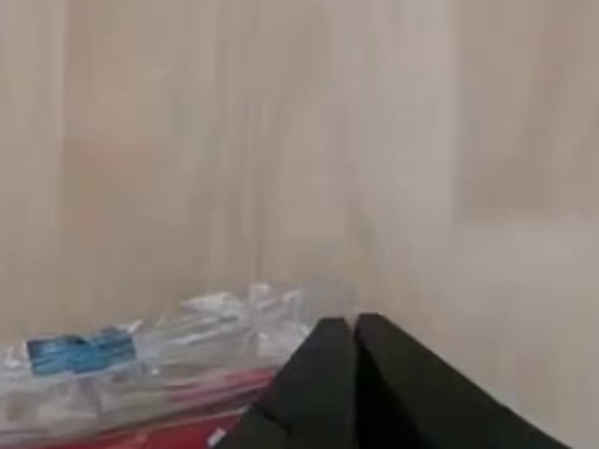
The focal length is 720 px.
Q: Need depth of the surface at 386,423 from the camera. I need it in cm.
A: 8.1
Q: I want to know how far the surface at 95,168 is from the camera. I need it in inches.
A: 6.5
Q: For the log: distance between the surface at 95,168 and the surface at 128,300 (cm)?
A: 3.2
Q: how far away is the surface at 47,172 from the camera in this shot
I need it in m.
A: 0.165
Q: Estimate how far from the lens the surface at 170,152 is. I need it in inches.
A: 6.5
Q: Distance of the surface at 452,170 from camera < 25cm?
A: Yes
